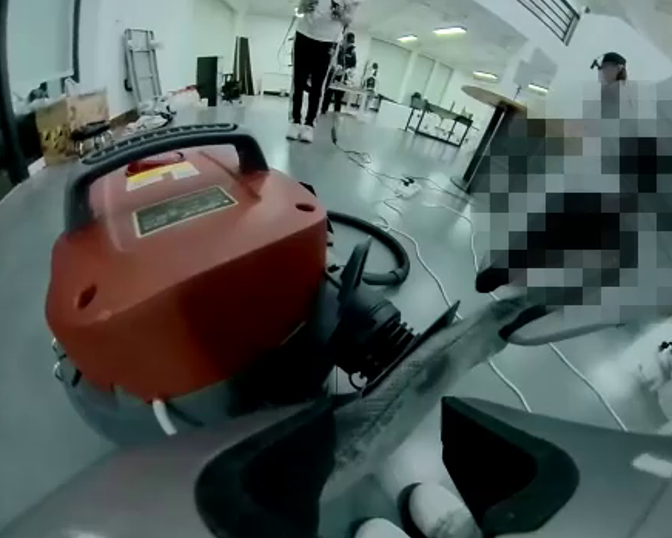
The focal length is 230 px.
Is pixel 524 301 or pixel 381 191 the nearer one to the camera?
pixel 524 301

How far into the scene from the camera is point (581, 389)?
18.29 inches

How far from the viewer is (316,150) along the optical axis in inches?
68.77

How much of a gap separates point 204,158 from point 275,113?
3.485 meters

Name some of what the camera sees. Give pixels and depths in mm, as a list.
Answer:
- black hose connector [372,330]: 139 mm
- vacuum cleaner [187,284]: 90 mm

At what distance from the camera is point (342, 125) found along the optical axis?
108.38 inches

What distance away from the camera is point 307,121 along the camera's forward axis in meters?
1.917

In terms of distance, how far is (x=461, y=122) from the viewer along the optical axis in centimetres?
338.8

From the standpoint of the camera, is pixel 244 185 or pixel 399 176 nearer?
pixel 244 185

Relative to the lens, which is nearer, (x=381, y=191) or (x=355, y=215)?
(x=355, y=215)

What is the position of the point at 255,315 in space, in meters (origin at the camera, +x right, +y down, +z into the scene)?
(-0.042, 0.023, 0.119)

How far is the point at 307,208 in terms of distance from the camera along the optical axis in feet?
0.488

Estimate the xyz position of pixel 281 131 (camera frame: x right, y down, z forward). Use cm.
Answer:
(-54.9, -128.9, 209.3)

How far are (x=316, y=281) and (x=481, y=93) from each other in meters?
1.912

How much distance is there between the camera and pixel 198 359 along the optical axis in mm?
104

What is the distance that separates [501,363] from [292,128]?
7.183 ft

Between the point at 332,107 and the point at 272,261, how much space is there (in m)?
5.248

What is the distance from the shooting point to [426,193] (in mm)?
1442
